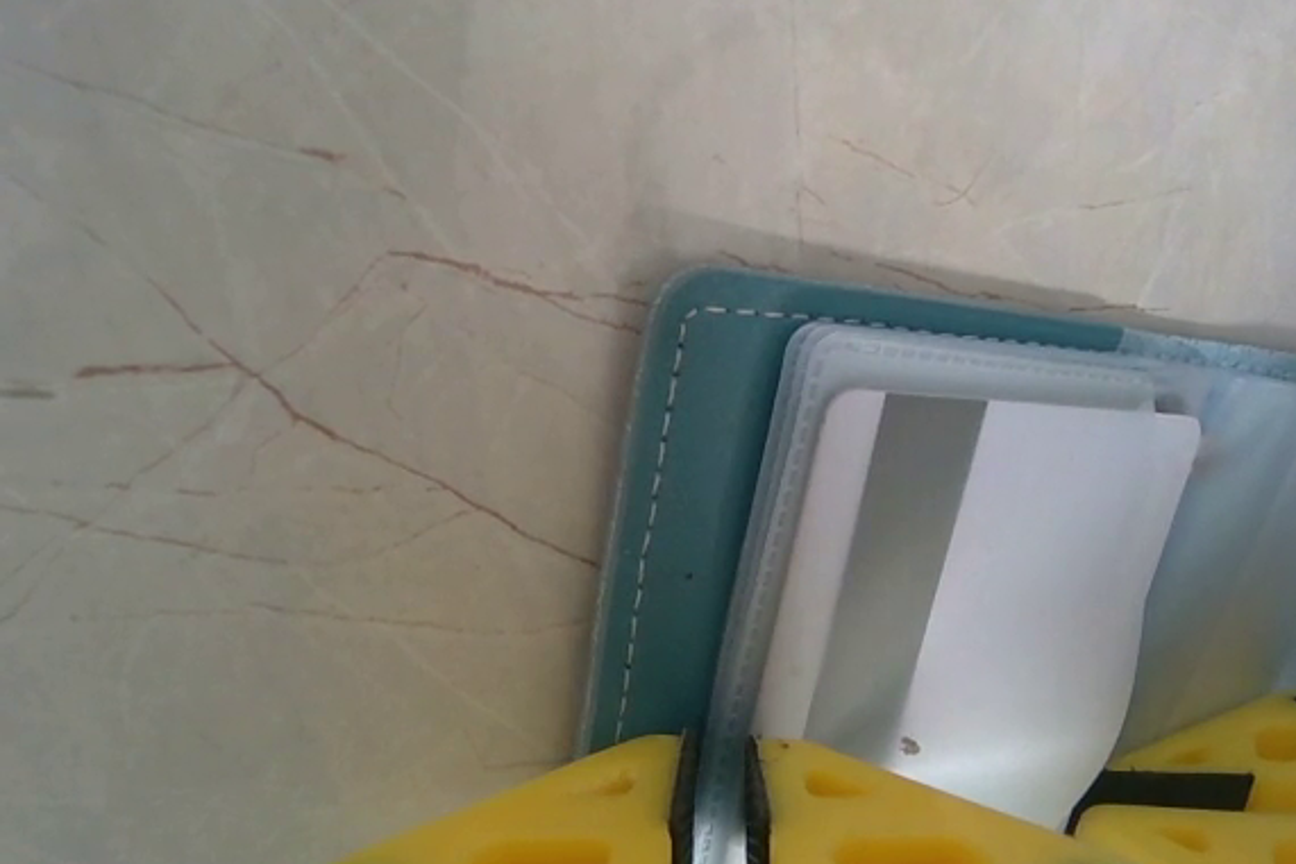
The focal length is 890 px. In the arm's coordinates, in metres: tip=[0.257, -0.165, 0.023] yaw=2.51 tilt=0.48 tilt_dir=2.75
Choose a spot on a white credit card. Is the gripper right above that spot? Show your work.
White credit card: pixel (1022, 583)
Spot straight below the gripper: (720, 783)
Error right in the image ~ 0.037 m
Error up in the image ~ 0.016 m
Image right, in the arm's axes = (cos(yaw), sin(yaw)) = (cos(2.51), sin(2.51)) = (-0.807, 0.590)
Image up, in the arm's axes = (-sin(yaw), cos(yaw)) = (-0.590, -0.807)
Move = error right * image right + error up * image up = 0.037 * (-0.807, 0.590) + 0.016 * (-0.590, -0.807) = (-0.039, 0.009) m
New position = tip + move = (0.257, -0.165) + (-0.039, 0.009) = (0.218, -0.156) m
Distance to move = sqrt((-0.039)**2 + 0.009**2) = 0.040 m
Lined up (within 0.02 m)? 0.040 >= 0.02, so no
